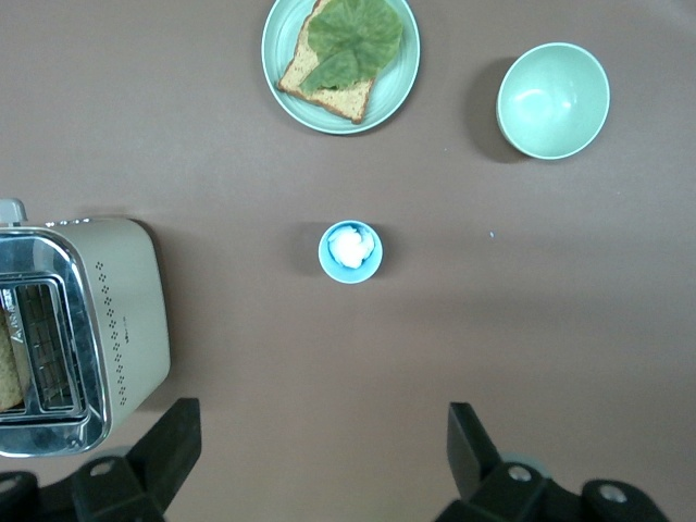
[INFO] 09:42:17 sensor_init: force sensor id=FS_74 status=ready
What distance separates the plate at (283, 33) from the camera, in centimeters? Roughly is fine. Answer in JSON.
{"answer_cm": 54}
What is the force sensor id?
The force sensor id is FS_74.
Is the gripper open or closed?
The gripper is open.
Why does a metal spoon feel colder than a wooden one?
Metal conducts heat away from your hand faster than wood does.
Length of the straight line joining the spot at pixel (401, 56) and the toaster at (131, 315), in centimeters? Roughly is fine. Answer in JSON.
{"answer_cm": 47}
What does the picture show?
A robot gripper is above a grey-brown surface with a toaster, a plate of bread topped with a green leaf, an empty bowl, and a small blue dish holding something white.
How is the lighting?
Fairly even, with soft shadows.
